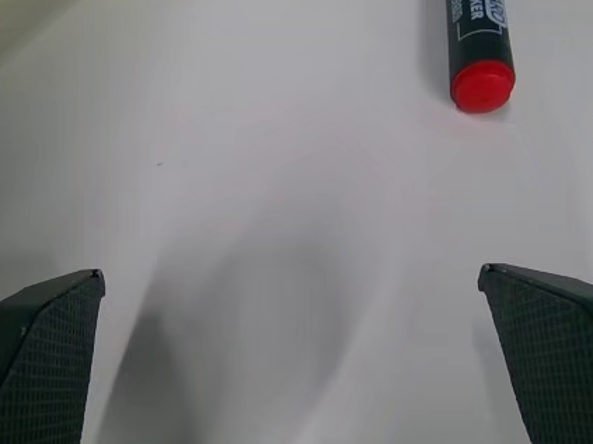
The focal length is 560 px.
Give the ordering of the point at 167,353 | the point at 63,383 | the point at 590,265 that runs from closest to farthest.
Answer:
1. the point at 63,383
2. the point at 167,353
3. the point at 590,265

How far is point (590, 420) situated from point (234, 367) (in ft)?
0.237

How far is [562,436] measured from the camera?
0.079 metres

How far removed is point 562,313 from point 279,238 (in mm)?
78

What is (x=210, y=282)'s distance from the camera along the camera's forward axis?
13.3cm

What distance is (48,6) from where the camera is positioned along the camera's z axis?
0.166 meters

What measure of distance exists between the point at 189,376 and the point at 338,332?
0.124 ft

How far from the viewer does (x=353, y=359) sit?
0.132 m

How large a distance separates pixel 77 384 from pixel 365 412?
0.069 meters

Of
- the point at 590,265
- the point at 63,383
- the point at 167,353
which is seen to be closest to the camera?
the point at 63,383

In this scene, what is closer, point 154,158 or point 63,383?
point 63,383

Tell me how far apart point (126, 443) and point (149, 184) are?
66 mm

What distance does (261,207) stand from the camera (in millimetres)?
149

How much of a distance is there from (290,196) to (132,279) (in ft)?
0.164

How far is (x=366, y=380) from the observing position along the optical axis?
5.12 inches

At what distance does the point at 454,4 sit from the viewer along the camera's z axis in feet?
0.659

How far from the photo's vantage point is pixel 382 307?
14.2cm

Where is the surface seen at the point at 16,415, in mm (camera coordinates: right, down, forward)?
(-32, 22, 60)

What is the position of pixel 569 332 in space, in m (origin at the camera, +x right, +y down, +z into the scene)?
(0.037, 0.015, 0.079)

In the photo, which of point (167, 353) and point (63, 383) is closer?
point (63, 383)

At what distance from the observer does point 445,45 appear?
0.211 meters

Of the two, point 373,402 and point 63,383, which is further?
point 373,402

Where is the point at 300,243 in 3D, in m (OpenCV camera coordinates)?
(0.001, 0.006, 0.146)
